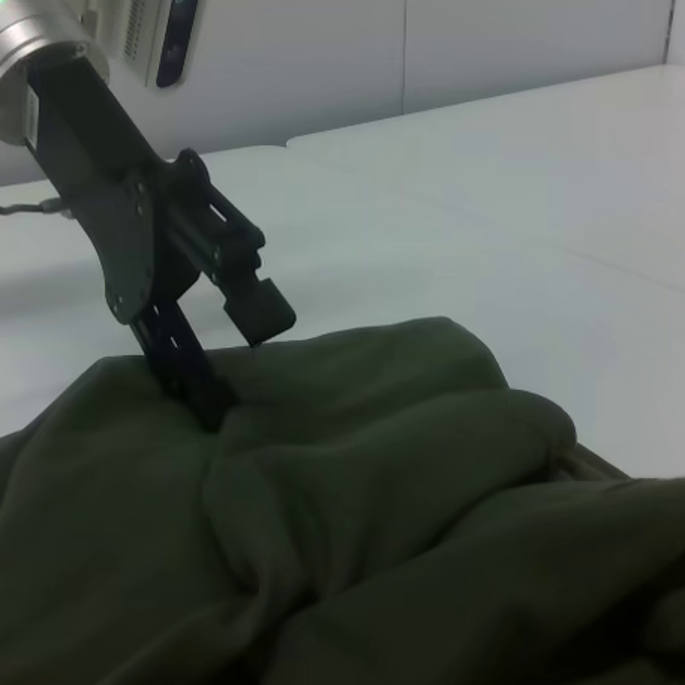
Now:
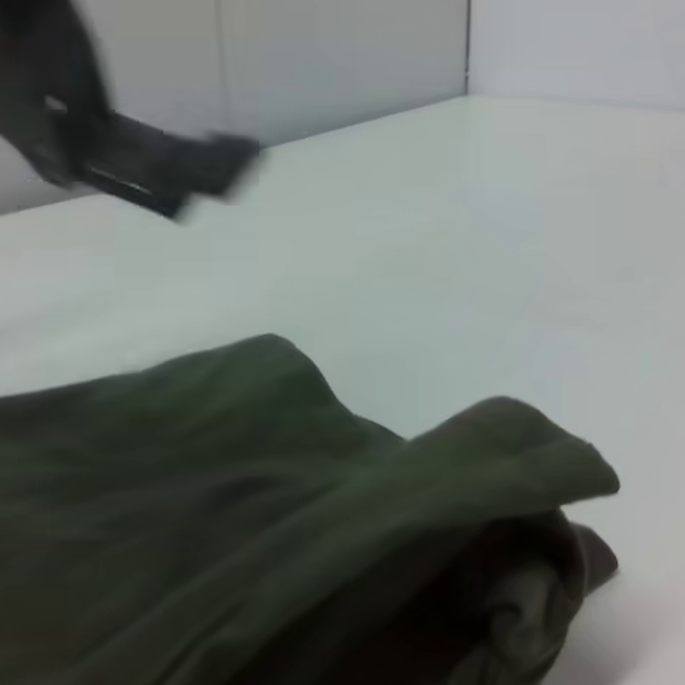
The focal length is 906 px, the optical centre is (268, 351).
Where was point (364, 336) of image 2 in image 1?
[542, 323]
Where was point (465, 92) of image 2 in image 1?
[664, 60]
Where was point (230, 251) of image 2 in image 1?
[397, 217]
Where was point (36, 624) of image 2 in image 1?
[188, 604]
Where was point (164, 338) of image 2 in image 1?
[324, 304]
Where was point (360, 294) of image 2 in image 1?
[538, 276]
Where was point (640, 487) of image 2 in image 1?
out of view
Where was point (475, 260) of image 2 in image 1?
[672, 248]
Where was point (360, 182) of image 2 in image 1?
[542, 152]
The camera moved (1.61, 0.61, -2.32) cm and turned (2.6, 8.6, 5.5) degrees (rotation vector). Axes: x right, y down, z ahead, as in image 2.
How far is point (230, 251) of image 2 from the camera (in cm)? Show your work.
Same point in image 1: (397, 217)
Lens distortion: small
With the camera's turn undone = (397, 217) rotated by (-2.6, -8.6, -5.5) degrees = (249, 255)
Disparity in x = 249 - 230 = 19 px
Pixels from centre = 249 - 268 = -19 px
Depth = (focal length * move right - pixels from centre * move ahead) / disparity = (906 * 1.61 - (-19) * (-2.32)) / 19 = (1458.66 - 44.08) / 19 = 1414.58 / 19 = 74.5 cm
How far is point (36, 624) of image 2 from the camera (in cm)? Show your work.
Same point in image 1: (188, 604)
Lens distortion: small
With the camera's turn undone = (188, 604) rotated by (-2.6, -8.6, -5.5) degrees = (74, 669)
Disparity in y = 669 - 624 = 45 px
Pixels from centre = 669 - 351 = 318 px
Depth = (focal length * move down - pixels from centre * move ahead) / disparity = (906 * 0.61 - 318 * (-2.32)) / 45 = (552.66 - (-737.76)) / 45 = 1290.42 / 45 = 28.7 cm
